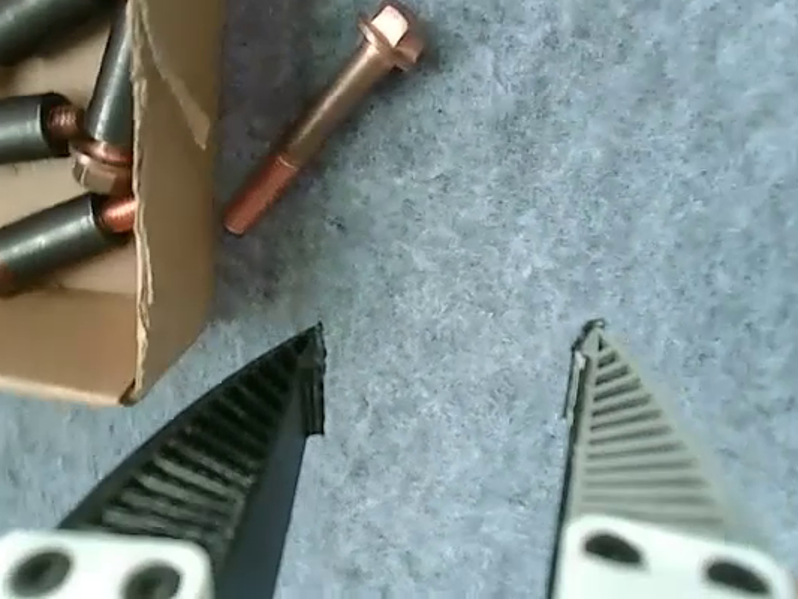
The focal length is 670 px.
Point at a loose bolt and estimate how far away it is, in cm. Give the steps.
Location: (321, 120)
Endpoints: (239, 188), (413, 18)
Size in pixels = √((413 - 239)² + (188 - 18)²) = 243 px
True size ≈ 6.5 cm
Distance = focal length × true size / size in pixels = 670 × 6.5 / 243 = 17.9 cm
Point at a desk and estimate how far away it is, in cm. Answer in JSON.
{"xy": [635, 105], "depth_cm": 16.7}
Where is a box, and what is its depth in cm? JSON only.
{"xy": [178, 105], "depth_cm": 15.7}
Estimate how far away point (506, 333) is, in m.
0.19
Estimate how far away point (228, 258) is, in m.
0.20
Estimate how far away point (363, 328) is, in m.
0.20
